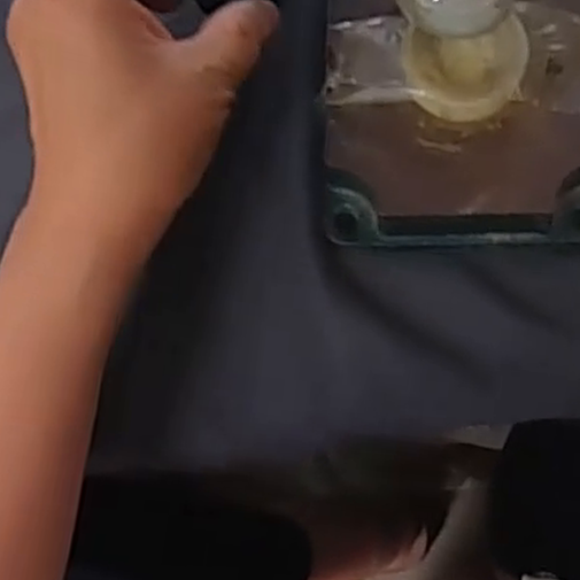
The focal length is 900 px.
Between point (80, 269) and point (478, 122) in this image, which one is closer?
point (80, 269)

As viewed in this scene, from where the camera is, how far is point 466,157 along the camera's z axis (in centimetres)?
34.7

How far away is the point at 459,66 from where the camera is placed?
34.4 cm

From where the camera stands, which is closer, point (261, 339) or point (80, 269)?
point (80, 269)

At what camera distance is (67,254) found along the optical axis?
309 millimetres

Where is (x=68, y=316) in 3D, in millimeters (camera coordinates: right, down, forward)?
(-71, 9, 309)

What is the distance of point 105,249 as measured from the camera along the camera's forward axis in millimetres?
312

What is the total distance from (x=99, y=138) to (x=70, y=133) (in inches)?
0.41

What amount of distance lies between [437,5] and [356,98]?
0.069 metres

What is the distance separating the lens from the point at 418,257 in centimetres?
36.7

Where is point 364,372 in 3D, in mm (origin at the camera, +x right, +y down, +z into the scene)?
(30, 33, 353)

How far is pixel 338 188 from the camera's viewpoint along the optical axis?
0.377m

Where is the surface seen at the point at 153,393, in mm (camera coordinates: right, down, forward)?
(-54, 42, 376)

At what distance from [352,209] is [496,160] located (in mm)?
64

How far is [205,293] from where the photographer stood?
377mm

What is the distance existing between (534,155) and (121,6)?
15.7 centimetres

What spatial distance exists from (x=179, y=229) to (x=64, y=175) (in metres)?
0.076

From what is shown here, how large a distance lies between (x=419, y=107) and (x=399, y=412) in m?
0.121

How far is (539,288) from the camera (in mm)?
356

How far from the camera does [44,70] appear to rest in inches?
12.53
